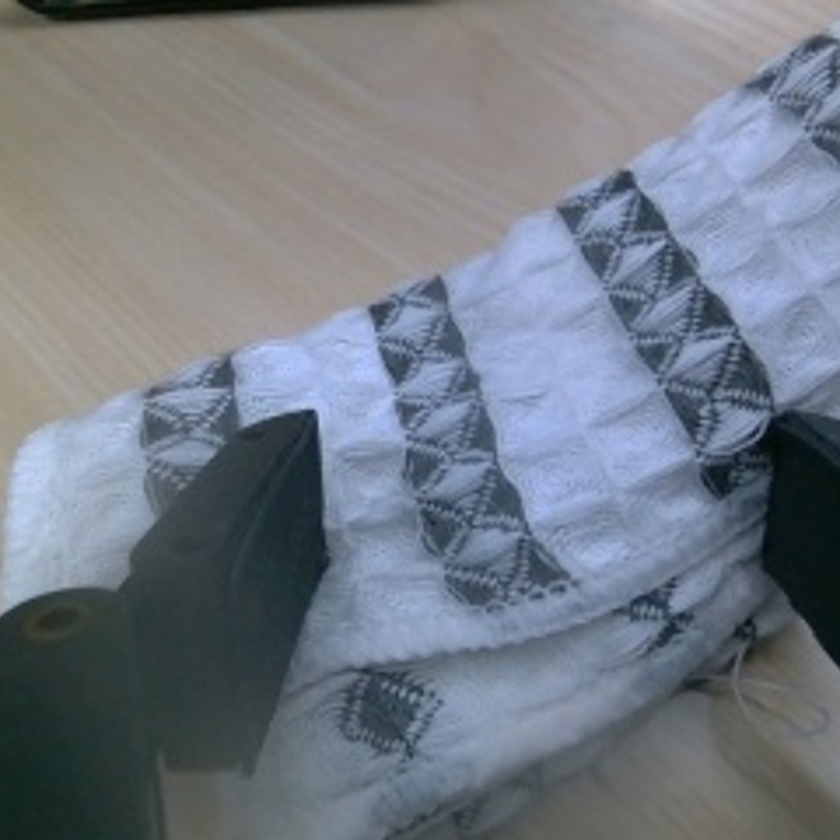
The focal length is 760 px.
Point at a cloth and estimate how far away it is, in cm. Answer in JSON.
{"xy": [649, 369], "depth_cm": 9.7}
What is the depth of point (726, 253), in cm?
10.3
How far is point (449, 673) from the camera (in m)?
0.09
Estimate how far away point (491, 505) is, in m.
0.09
